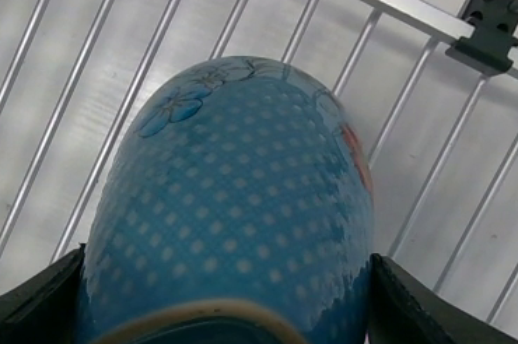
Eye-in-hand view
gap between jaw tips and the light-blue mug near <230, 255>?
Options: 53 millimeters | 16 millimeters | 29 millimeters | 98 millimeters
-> 53 millimeters
